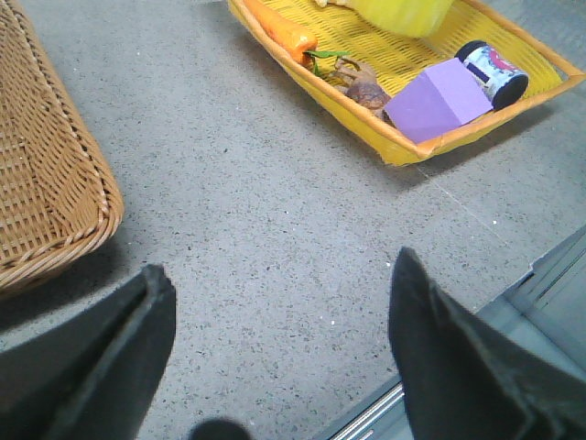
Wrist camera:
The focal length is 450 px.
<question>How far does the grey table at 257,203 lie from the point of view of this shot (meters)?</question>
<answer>0.383 m</answer>
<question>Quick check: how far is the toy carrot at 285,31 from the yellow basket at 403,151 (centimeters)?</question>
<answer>22.8 cm</answer>
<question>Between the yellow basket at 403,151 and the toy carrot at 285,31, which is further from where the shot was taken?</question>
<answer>The toy carrot</answer>
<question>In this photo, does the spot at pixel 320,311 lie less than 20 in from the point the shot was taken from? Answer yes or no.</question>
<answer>Yes</answer>
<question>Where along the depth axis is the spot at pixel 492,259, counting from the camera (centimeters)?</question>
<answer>37.2 cm</answer>
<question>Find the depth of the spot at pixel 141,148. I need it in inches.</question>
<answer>16.2 in</answer>
